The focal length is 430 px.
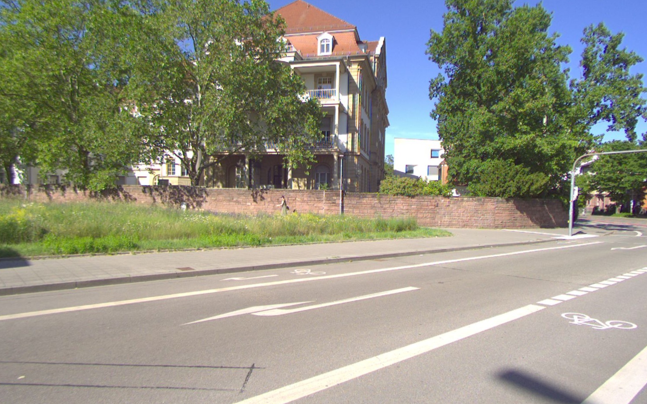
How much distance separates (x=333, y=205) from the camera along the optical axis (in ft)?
99.1

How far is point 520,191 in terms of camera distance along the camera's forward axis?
1279 inches

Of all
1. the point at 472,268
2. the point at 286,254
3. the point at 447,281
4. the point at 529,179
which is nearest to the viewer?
the point at 447,281

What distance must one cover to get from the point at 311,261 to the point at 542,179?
2624 cm

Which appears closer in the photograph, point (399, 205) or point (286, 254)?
point (286, 254)

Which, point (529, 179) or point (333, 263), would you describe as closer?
point (333, 263)

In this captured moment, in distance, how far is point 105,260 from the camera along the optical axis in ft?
32.2

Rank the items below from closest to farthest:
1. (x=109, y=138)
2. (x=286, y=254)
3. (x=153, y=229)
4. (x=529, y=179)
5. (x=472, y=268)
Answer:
(x=472, y=268)
(x=286, y=254)
(x=153, y=229)
(x=109, y=138)
(x=529, y=179)

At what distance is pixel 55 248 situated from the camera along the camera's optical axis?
1016 centimetres

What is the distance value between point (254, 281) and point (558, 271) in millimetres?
7896

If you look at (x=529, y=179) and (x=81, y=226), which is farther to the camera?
(x=529, y=179)

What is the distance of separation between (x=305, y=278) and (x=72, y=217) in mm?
9382

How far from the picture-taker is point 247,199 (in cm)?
3111

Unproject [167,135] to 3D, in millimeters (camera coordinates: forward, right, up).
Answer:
(32742, -12156, 4959)

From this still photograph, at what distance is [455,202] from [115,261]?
25.9 meters

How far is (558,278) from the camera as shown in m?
10.0

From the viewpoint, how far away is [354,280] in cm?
908

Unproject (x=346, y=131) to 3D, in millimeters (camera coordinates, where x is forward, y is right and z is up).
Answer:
(42749, 2286, 6704)

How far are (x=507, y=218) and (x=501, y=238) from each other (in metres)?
12.5

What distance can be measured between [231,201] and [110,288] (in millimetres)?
23912

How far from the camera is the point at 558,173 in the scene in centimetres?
3761

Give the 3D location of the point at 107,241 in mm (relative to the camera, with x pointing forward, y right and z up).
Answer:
(11060, -5772, -1020)

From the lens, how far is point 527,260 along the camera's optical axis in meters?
13.5
